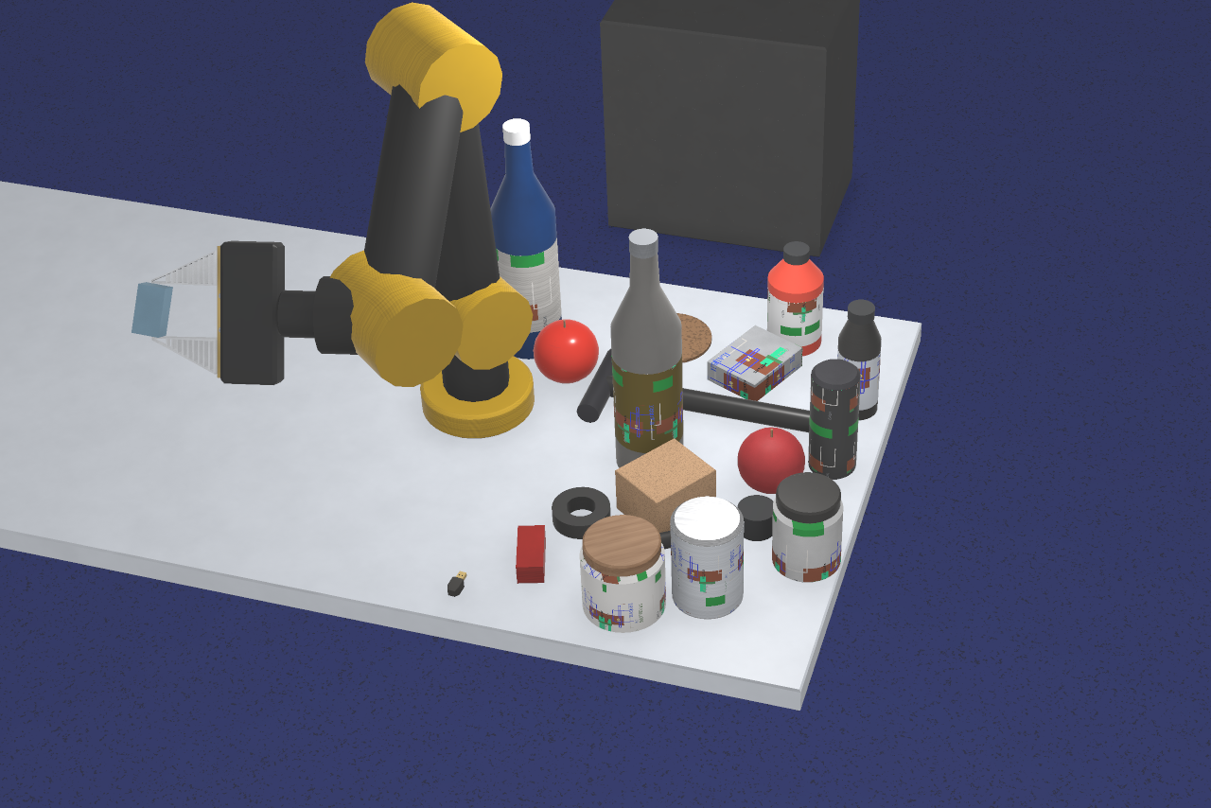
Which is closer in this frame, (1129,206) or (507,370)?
(507,370)

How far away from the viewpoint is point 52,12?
4.891 m

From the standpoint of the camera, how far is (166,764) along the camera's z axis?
308.4 cm

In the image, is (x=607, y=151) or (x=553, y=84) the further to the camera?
(x=553, y=84)

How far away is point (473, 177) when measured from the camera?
222.3cm

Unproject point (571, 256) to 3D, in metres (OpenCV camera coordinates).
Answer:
(-0.064, -0.282, 4.051)

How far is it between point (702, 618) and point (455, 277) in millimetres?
461

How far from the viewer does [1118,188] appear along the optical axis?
163.99 inches

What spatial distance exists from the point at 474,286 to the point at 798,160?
5.572 ft

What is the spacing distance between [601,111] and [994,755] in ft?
6.236

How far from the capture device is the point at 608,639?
2153 mm

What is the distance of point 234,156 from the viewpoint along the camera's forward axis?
172.28 inches

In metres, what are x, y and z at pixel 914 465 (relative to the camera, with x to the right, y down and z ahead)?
(0.518, 0.102, 3.543)

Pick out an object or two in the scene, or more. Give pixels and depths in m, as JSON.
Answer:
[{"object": "plug", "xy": [456, 584], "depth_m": 2.205}, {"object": "bottle", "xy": [796, 298], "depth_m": 2.451}]

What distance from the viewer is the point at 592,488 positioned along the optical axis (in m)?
2.305

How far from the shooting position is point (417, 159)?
2.096 metres

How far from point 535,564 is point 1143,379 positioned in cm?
181.4

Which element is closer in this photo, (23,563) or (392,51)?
(392,51)
